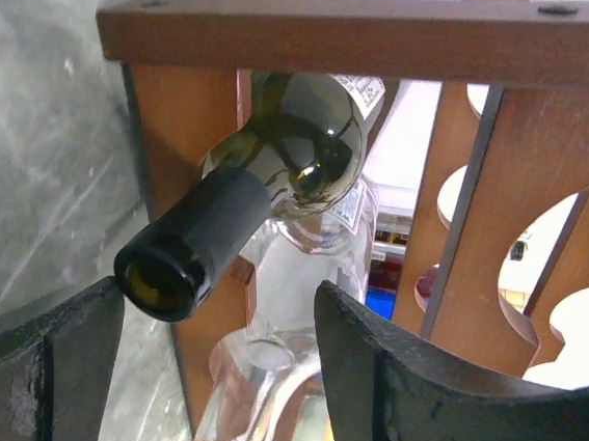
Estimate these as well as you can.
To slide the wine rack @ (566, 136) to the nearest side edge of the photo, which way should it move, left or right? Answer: Right.
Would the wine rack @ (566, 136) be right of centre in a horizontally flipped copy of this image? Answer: No.
